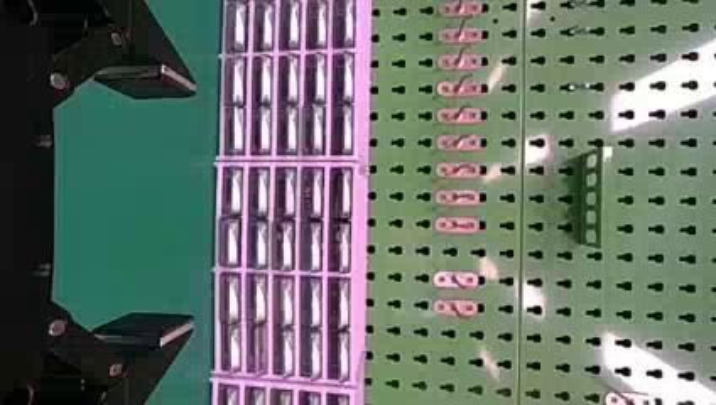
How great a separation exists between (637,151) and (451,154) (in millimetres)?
318

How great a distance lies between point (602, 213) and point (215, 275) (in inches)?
23.92

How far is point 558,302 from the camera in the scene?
0.642 meters

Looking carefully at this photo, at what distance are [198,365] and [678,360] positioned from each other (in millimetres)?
785

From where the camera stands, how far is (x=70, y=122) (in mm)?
319

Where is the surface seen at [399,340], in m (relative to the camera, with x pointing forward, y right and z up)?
(0.675, 0.073, -0.249)

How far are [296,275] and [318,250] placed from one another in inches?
2.06

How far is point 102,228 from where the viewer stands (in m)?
0.356

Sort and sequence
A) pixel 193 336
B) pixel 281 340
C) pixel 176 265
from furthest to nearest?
pixel 281 340, pixel 193 336, pixel 176 265

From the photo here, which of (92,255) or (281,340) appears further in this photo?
(281,340)

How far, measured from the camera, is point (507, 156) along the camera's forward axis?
657 millimetres

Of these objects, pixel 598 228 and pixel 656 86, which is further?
pixel 656 86

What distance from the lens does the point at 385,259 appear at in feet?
2.234

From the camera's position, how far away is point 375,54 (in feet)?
2.260

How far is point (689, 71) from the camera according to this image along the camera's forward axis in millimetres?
619

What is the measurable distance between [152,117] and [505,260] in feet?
1.939

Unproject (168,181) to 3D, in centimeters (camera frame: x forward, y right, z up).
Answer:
(45.6, -24.1, 3.1)

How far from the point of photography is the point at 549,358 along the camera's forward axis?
2.109 ft

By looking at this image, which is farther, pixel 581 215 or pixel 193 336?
pixel 581 215

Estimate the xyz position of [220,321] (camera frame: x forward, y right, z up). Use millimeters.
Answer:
(559, -215, -178)

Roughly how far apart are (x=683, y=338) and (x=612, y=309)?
12.1 cm

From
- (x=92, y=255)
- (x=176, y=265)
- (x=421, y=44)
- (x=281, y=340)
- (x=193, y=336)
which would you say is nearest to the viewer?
(x=92, y=255)

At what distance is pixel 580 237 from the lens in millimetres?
626
